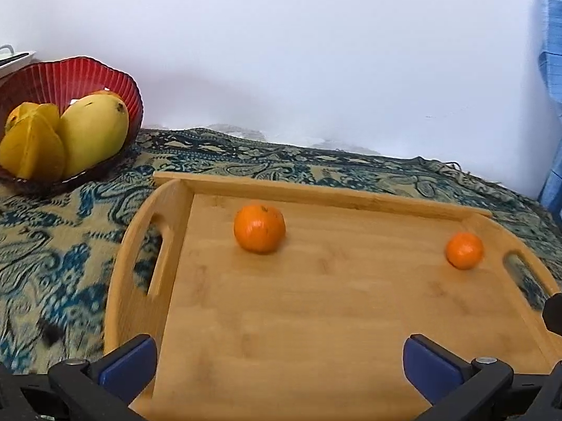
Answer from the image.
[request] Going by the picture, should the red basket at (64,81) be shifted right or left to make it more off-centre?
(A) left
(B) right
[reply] (A)
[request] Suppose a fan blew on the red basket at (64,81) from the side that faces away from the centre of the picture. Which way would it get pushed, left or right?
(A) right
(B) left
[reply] (A)
